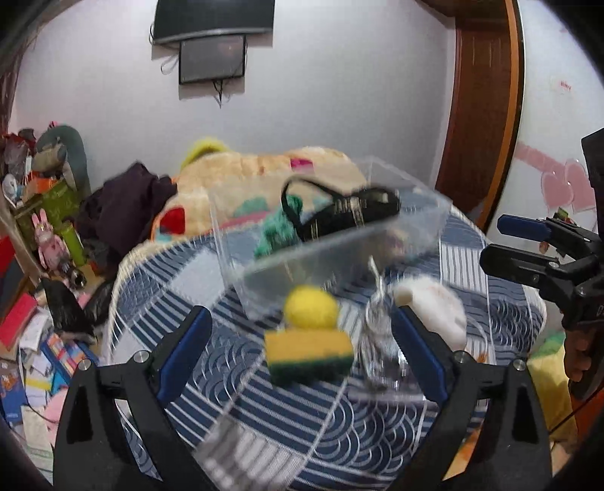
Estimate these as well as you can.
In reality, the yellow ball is 4.6 centimeters wide.
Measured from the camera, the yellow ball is 17.8 centimeters away.
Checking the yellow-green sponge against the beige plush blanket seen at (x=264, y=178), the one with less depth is the yellow-green sponge.
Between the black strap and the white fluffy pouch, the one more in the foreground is the white fluffy pouch.
